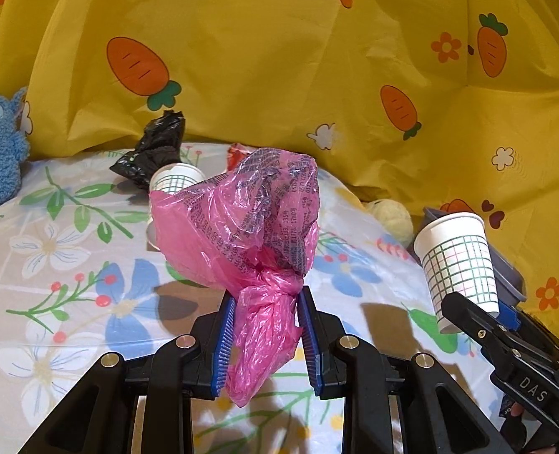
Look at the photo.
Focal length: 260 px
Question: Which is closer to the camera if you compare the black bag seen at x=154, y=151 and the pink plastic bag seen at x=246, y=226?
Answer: Of the black bag seen at x=154, y=151 and the pink plastic bag seen at x=246, y=226, the one in front from the camera's view is the pink plastic bag.

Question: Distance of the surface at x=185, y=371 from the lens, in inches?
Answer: The depth of the surface at x=185, y=371 is 2.5 in.

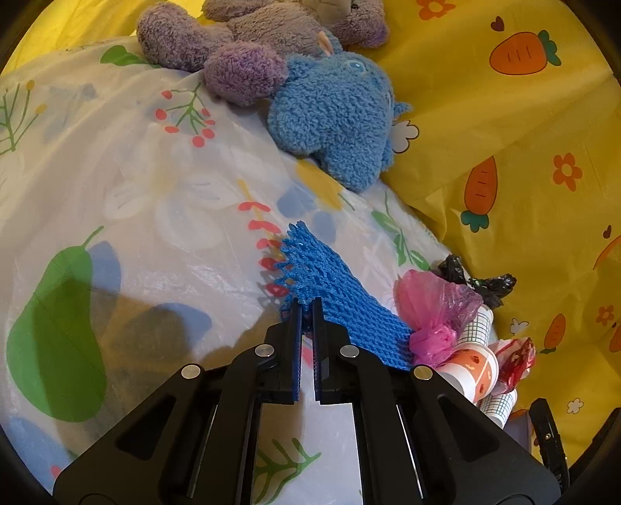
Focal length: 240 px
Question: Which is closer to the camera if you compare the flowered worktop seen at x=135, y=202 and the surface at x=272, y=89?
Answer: Of the flowered worktop seen at x=135, y=202 and the surface at x=272, y=89, the one in front from the camera's view is the flowered worktop seen at x=135, y=202.

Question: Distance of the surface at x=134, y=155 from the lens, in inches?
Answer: The depth of the surface at x=134, y=155 is 4.6 in.

